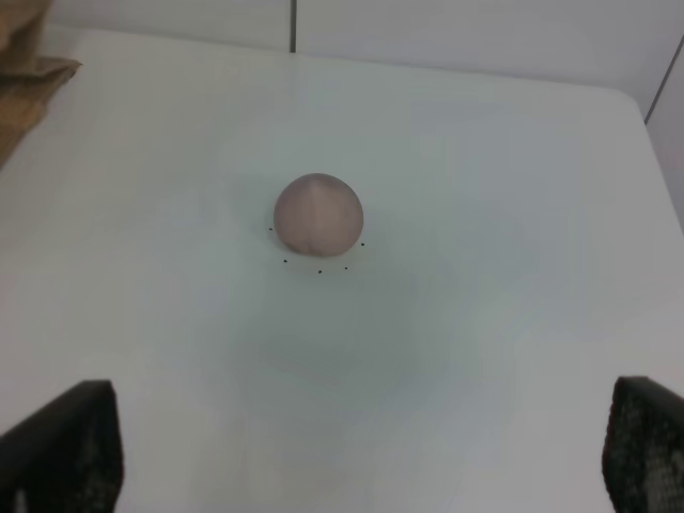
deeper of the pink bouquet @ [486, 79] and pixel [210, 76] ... not in frame
